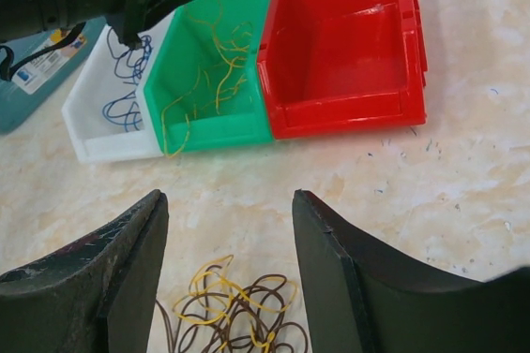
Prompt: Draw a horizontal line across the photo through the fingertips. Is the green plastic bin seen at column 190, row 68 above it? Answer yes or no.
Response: yes

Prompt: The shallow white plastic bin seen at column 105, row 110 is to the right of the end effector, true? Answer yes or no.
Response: no

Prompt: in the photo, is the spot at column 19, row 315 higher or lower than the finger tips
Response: lower

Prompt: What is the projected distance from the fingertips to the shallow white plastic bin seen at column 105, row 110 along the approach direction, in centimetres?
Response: roughly 26.1 centimetres

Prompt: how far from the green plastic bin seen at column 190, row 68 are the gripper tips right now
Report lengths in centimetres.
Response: roughly 31.2 centimetres

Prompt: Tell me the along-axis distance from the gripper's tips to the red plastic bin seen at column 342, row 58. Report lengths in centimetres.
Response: roughly 23.8 centimetres

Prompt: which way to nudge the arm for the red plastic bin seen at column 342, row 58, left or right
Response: right

